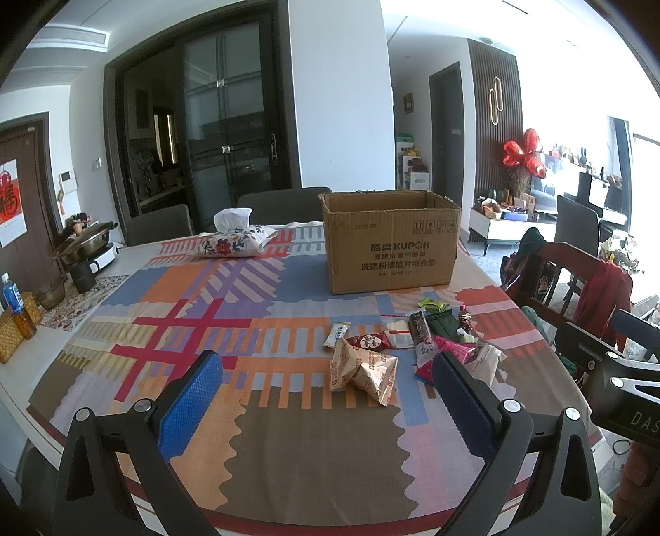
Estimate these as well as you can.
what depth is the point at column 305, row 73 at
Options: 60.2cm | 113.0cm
113.0cm
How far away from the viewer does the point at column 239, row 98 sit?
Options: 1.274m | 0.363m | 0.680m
1.274m
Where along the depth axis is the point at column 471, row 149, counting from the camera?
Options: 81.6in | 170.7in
81.6in
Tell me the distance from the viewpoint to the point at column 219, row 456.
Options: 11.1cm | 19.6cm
19.6cm
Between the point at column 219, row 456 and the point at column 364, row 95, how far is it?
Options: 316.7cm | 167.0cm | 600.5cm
167.0cm
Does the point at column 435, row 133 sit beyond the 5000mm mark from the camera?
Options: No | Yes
No
